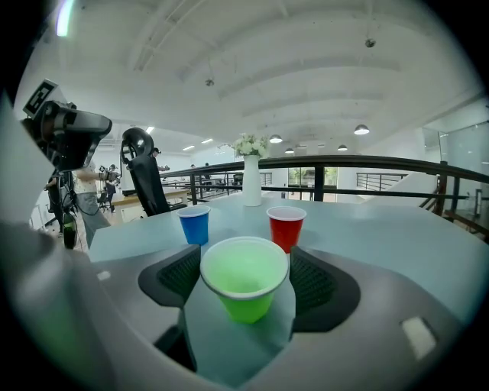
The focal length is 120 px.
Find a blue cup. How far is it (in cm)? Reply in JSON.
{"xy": [194, 225], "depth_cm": 21.2}
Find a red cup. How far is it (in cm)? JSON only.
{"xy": [285, 227], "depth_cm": 18.8}
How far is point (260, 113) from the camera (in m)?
4.144
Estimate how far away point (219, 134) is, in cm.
370.0
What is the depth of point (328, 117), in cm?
355.0
